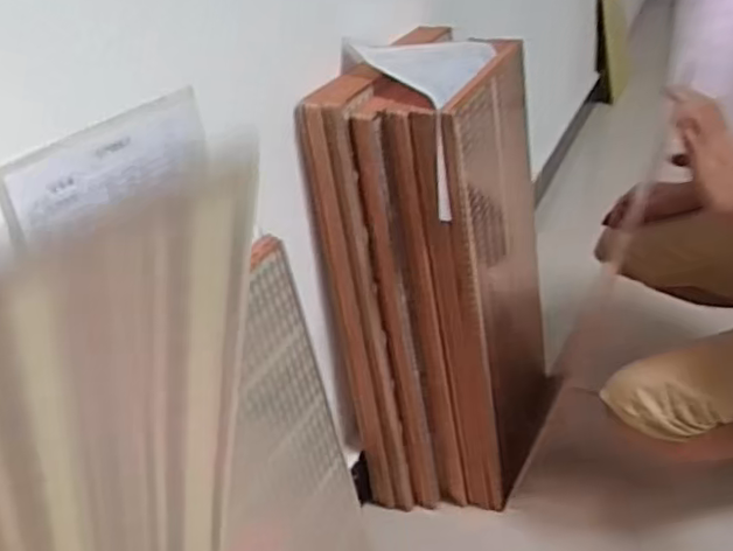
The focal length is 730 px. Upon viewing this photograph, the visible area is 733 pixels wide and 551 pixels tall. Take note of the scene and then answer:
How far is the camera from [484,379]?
92.7 centimetres

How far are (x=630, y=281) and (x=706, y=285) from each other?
5.05 inches

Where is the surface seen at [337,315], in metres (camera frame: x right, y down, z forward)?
(-0.036, 0.051, 0.911)

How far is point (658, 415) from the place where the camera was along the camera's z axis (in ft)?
2.767

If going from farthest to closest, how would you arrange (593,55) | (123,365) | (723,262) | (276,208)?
(593,55) > (723,262) > (276,208) > (123,365)

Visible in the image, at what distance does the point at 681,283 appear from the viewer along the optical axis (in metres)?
1.160

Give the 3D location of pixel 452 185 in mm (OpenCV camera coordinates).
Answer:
(96, -101, 812)

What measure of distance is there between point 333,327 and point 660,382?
1.304 feet

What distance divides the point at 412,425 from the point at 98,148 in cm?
57.1

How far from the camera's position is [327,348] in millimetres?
928

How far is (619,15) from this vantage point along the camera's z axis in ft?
8.307

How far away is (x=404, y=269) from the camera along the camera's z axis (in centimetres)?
87.7

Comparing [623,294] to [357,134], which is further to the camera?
[623,294]

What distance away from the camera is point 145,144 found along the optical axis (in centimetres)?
60.4

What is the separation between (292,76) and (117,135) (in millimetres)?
355

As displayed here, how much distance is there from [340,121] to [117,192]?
11.03 inches

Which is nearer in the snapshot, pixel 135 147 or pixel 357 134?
pixel 135 147

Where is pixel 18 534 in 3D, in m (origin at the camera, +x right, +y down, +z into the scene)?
(-0.076, 0.056, 0.158)

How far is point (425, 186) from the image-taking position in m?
0.814

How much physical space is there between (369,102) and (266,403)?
0.353 meters

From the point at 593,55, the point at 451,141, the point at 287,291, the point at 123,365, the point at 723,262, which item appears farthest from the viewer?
the point at 593,55

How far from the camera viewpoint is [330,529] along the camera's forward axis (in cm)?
77.2

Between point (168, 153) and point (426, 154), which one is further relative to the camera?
point (426, 154)
